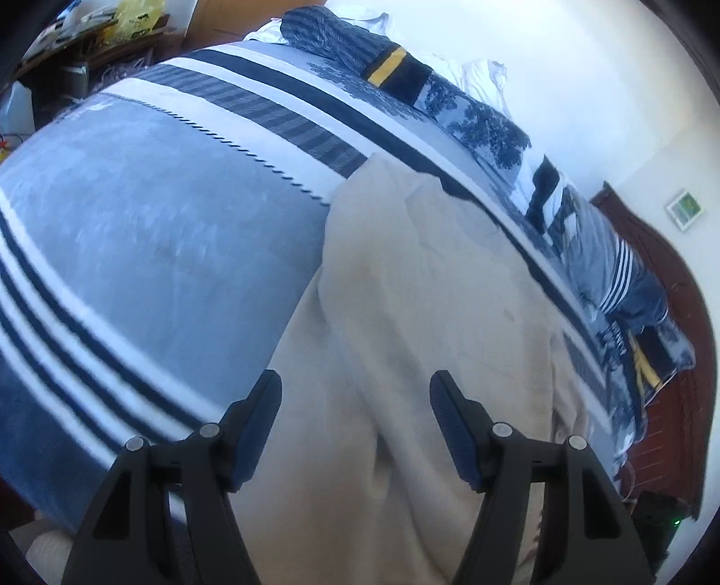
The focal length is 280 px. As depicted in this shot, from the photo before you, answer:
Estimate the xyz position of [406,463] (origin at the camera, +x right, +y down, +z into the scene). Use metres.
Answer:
(0.036, 0.118, 0.177)

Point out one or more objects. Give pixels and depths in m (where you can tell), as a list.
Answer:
- dark wood headboard [675, 315]
- beige fleece garment [432, 324]
- blue-and-white striped blanket [149, 234]: 0.173 m

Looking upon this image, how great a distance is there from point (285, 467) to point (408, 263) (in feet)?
0.692

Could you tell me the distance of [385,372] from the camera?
0.666ft

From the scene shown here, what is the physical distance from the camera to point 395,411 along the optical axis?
0.628 feet

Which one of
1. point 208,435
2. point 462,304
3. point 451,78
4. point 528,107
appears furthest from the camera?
point 528,107

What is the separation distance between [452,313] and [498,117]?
0.817 metres

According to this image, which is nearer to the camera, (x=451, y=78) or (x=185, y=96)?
(x=185, y=96)

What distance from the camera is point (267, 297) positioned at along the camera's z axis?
0.208 meters

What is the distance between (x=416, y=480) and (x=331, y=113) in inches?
20.85

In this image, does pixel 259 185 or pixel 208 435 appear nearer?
pixel 208 435

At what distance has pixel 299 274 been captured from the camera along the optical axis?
0.762 ft

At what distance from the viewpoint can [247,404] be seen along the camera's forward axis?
8.6 centimetres

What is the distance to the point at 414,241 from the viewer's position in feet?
0.966

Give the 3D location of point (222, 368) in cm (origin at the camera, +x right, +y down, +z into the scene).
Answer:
(-9.1, 4.4, 16.7)

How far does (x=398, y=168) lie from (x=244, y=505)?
1.398 feet

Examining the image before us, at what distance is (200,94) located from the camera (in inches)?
10.81

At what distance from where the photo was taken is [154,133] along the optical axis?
209 mm
